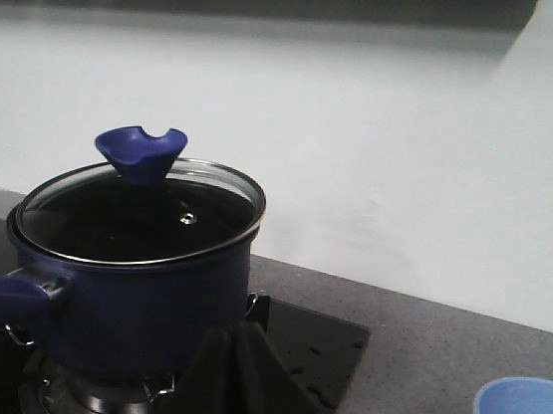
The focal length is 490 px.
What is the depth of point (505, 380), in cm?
26.5
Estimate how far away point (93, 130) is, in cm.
68.0
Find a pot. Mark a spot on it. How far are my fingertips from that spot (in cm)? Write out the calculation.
Where the fingertips would meet: at (240, 360), depth ~ 11.7 cm
Pot: at (118, 296), depth ~ 27.6 cm
Ahead = object depth - fingertip depth = 27.6 - 11.7 = 15.9 cm
Right of the fingertips ~ -6.8 cm
Down from the fingertips ~ 0.6 cm
Distance = sqrt(ahead**2 + right**2 + down**2) = sqrt(15.9**2 + (-6.8)**2 + 0.6**2) = 17.3 cm
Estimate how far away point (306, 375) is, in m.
0.413
